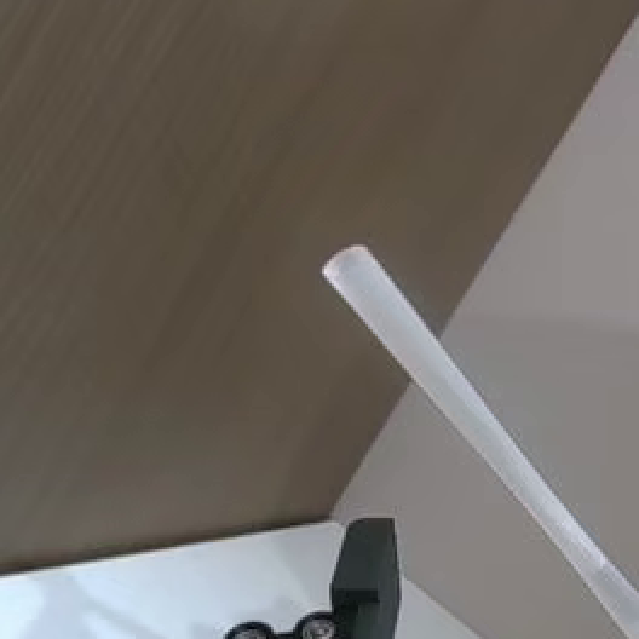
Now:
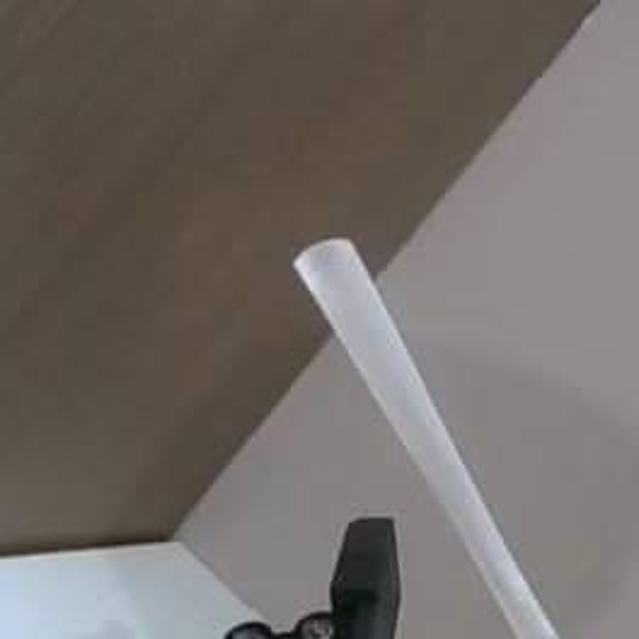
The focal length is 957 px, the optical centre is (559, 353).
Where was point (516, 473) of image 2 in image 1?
out of view
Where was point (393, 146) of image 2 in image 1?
[485, 128]
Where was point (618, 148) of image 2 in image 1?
out of view
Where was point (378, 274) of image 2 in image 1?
[490, 252]
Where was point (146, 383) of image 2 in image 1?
[286, 377]
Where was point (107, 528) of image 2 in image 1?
[271, 513]
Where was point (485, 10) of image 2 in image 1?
out of view
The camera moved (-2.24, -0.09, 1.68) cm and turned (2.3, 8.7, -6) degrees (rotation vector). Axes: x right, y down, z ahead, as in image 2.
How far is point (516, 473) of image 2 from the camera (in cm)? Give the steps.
Match in image 1: out of view, so can't triangulate
Depth ≈ 64.4 cm
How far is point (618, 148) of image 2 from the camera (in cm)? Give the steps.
Match in image 1: out of view, so can't triangulate
Depth ≈ 65.2 cm
